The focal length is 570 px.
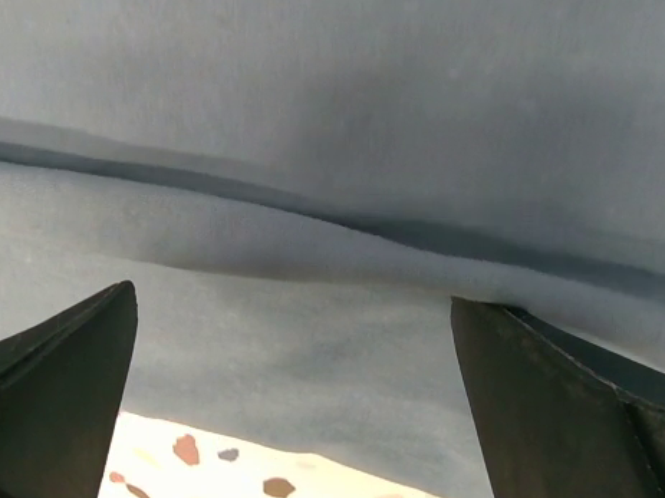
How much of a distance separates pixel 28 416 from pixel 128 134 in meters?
0.08

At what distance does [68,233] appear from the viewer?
0.17 metres

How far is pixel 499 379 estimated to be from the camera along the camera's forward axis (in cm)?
11.7

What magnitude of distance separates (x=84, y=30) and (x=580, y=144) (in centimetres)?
11.9

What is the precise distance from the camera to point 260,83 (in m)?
0.13

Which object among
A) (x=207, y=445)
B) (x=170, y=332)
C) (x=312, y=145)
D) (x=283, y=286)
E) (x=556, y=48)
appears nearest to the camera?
(x=556, y=48)

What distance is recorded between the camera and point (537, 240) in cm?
13.7

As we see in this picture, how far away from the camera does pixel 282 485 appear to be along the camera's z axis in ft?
0.74

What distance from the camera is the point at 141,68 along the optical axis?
0.14 metres

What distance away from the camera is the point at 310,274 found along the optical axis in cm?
15.4

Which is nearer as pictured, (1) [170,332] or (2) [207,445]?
(1) [170,332]

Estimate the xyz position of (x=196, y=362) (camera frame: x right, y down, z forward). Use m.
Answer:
(-0.046, 0.038, 0.188)

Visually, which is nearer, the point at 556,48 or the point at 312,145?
the point at 556,48

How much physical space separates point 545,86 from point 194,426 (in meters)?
0.17

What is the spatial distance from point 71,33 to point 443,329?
12.4cm

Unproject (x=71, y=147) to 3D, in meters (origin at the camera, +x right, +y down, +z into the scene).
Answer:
(-0.073, -0.029, 0.153)

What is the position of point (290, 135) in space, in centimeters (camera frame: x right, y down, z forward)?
(-1.0, -2.8, 13.7)

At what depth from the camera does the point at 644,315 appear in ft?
0.45

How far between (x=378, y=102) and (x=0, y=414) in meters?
0.10

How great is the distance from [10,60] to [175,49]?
49 millimetres

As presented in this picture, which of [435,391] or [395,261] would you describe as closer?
[395,261]

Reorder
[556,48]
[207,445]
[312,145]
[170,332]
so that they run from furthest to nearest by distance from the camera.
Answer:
[207,445] > [170,332] > [312,145] > [556,48]

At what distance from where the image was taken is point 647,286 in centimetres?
13.6
